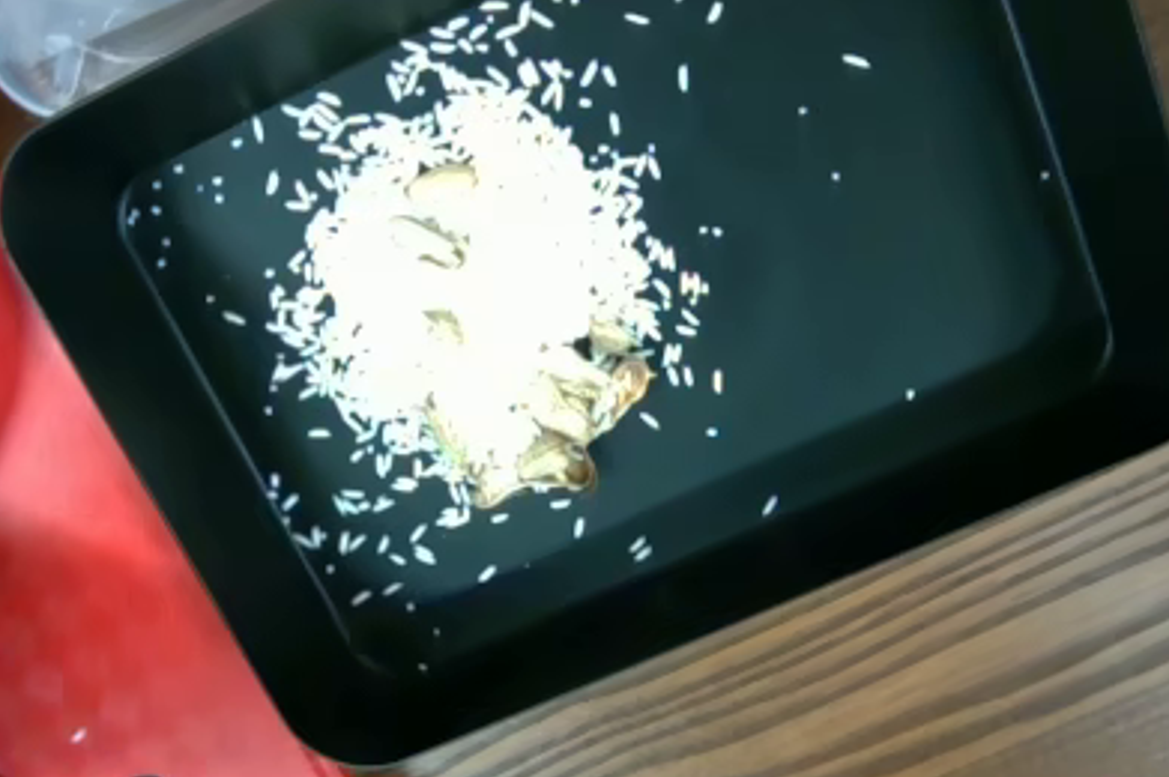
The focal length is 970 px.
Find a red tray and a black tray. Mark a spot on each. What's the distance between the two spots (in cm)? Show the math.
Red tray: at (22, 614), depth ~ 29.9 cm
Black tray: at (967, 342), depth ~ 27.9 cm
Gap across the image ~ 29.7 cm
Depth gap = 29.9 - 27.9 = 2.0 cm
Distance = sqrt(gap across the image**2 + depth gap**2) = sqrt(29.7**2 + 2.0**2) = 29.8 cm
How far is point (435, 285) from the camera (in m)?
0.27
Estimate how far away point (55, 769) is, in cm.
31.2
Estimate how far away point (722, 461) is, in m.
0.29
